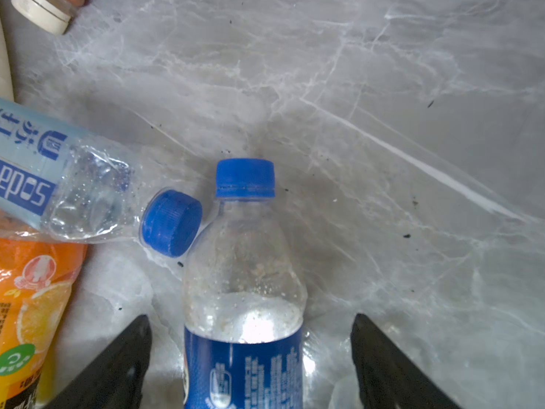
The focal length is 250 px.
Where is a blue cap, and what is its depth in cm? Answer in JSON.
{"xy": [245, 176], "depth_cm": 11.7}
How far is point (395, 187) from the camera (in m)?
0.14
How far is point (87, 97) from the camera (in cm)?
19.1
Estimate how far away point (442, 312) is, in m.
0.13
